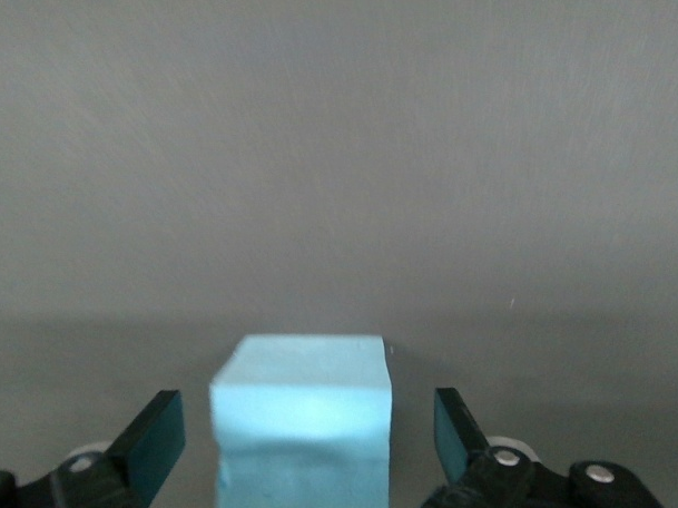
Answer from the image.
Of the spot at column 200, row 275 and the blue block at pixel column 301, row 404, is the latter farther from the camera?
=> No
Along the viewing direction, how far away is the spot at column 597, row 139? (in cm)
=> 19.3 cm
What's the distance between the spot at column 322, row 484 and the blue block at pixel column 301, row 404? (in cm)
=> 2.6 cm
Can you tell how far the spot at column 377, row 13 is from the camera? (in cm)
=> 18.9 cm
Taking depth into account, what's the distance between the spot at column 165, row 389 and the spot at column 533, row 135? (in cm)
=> 20.6 cm
